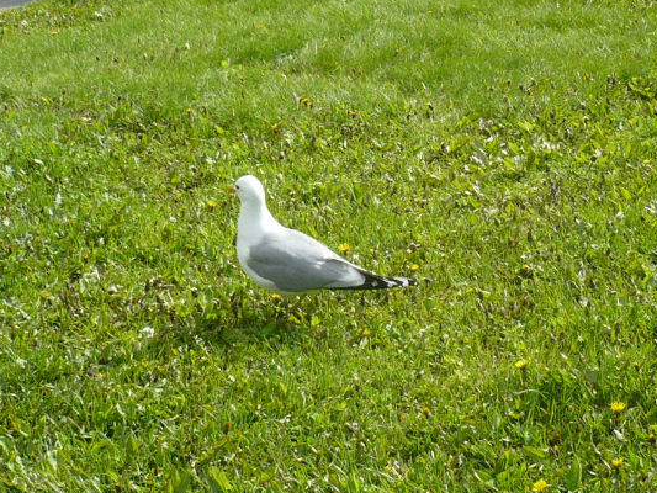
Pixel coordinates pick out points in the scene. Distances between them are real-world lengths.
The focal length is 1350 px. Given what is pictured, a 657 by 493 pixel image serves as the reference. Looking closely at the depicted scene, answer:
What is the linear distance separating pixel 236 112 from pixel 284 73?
2.45 feet

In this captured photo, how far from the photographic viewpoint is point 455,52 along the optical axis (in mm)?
7109

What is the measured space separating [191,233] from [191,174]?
66cm

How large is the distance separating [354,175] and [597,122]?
3.91 feet

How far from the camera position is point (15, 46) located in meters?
8.00

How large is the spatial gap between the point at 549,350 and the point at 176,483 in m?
1.20

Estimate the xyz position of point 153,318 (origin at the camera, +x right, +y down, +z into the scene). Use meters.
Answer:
(-0.58, 0.24, 4.60)

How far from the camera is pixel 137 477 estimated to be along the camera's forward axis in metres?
3.76

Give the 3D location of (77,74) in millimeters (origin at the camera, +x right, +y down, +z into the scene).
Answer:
(-1327, -913, 7214)

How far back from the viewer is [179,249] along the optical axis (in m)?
5.13

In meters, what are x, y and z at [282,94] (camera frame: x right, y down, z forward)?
(-0.22, -0.75, 6.68)

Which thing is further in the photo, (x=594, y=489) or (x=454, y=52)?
(x=454, y=52)

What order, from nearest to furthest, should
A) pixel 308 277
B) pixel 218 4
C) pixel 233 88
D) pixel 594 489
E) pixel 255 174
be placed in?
pixel 594 489 < pixel 308 277 < pixel 255 174 < pixel 233 88 < pixel 218 4

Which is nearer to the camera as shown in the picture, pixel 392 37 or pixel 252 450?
pixel 252 450

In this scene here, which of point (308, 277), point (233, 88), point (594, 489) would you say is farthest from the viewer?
point (233, 88)

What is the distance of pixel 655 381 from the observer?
3876mm

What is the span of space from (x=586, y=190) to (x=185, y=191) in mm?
1645

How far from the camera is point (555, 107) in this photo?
245 inches

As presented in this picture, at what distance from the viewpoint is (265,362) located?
168 inches

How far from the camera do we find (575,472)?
3.51 m

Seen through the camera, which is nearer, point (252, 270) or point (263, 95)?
point (252, 270)

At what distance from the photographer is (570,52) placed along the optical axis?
6931 mm

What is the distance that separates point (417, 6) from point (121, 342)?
4140mm
